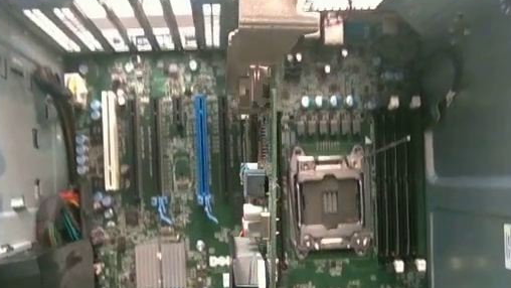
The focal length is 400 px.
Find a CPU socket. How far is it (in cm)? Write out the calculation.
Pixel: (328, 185)
Edges: (328, 156), (332, 249)
Apparent size = √((332 - 328)² + (249 - 156)²) = 93 px
Real size ≈ 8.6 cm
Distance = focal length · real size / apparent size = 400 · 8.6 / 93 = 37.0 cm
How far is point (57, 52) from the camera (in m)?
0.343
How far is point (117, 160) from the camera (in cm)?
35.4
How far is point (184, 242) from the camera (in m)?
0.362
